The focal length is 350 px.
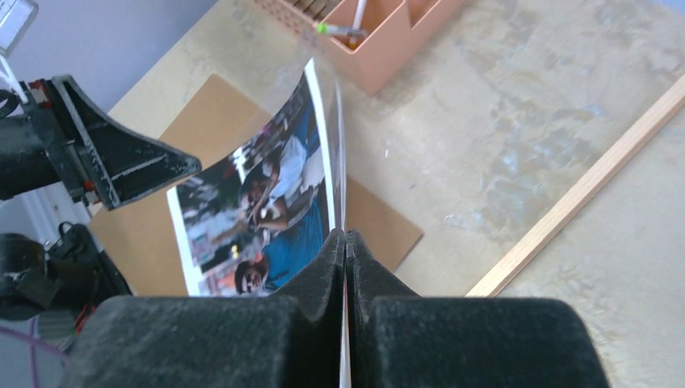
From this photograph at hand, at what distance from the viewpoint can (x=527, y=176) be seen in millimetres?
372

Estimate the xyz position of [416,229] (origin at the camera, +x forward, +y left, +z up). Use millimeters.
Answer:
(387, -74, -32)

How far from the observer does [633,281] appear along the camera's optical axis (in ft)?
1.053

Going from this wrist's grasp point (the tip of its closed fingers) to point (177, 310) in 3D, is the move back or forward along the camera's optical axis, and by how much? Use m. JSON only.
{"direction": "back", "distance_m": 0.116}

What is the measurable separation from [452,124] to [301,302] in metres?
0.378

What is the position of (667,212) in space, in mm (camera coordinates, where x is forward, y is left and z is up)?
(328, -301, -12)

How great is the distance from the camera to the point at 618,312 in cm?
31.8

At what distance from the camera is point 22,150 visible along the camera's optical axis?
0.808ft

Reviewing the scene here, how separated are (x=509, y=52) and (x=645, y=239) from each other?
0.810ft

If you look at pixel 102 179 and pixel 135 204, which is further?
pixel 135 204

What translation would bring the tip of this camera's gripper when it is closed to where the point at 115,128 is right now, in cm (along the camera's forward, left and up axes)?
(11.4, 17.5, 7.0)

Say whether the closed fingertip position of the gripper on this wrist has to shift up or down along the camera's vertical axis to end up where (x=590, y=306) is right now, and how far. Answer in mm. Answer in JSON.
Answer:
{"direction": "down", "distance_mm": 85}

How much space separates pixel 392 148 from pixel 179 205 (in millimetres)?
306

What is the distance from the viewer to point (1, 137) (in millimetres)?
240

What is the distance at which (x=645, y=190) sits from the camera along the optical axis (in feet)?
1.107

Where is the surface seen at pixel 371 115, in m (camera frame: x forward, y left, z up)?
(0.445, -0.029, 0.106)

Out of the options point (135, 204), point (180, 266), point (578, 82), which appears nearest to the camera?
point (578, 82)

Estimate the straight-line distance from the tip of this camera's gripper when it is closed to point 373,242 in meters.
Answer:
0.252

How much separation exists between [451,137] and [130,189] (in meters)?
0.329

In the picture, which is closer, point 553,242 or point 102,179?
point 102,179

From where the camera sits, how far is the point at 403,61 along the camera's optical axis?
44.8 centimetres

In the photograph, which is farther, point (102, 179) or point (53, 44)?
point (53, 44)

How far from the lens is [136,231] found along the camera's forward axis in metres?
0.501

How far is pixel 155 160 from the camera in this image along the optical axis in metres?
0.293

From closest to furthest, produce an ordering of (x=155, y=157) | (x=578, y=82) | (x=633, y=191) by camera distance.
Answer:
(x=155, y=157), (x=633, y=191), (x=578, y=82)

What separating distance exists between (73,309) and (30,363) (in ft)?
0.364

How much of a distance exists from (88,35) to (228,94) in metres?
0.244
